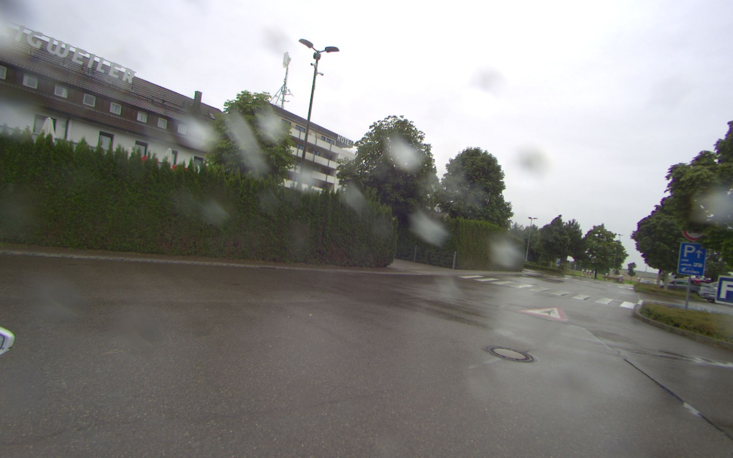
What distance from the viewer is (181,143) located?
3443 cm

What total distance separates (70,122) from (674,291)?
4522 centimetres

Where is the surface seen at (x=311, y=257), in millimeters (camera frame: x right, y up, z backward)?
(-2216, -704, -14794)

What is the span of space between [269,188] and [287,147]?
10.8 ft

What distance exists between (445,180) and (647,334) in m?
30.0

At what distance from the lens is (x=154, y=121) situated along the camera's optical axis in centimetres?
3300

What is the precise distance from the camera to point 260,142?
15119 millimetres

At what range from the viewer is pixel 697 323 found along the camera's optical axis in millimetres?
9553

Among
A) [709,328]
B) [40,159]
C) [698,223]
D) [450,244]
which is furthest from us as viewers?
[450,244]

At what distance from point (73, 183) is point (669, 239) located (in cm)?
3330

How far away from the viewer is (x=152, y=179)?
11480mm

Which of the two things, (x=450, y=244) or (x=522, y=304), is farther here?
(x=450, y=244)

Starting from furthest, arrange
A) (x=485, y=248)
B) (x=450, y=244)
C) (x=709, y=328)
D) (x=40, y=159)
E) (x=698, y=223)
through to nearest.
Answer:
1. (x=485, y=248)
2. (x=450, y=244)
3. (x=698, y=223)
4. (x=40, y=159)
5. (x=709, y=328)

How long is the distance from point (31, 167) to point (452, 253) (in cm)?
1821

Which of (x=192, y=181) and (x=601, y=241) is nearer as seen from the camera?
(x=192, y=181)

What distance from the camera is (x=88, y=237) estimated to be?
10.6 metres

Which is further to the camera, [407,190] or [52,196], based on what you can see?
[407,190]

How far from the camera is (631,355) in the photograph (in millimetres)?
7196

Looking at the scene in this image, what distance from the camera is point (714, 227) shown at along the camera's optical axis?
10083 millimetres

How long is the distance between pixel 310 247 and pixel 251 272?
7.98 ft

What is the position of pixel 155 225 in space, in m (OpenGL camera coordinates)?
(-6.58, 0.41, -11.64)

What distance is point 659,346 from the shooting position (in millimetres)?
7783

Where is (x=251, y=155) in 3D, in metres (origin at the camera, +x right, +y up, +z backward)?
(-4.77, 3.27, -15.38)
